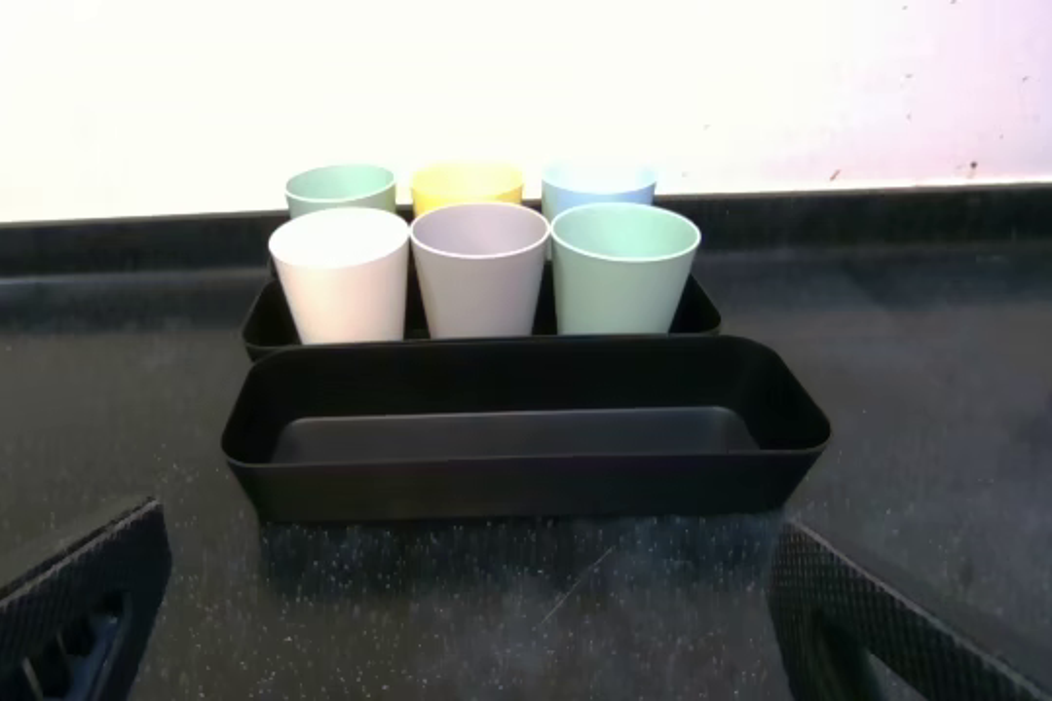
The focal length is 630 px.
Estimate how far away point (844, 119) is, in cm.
51.1
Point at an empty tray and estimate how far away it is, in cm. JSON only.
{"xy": [526, 468], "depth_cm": 27.6}
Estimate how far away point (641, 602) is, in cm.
25.7
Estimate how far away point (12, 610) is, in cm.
6.7
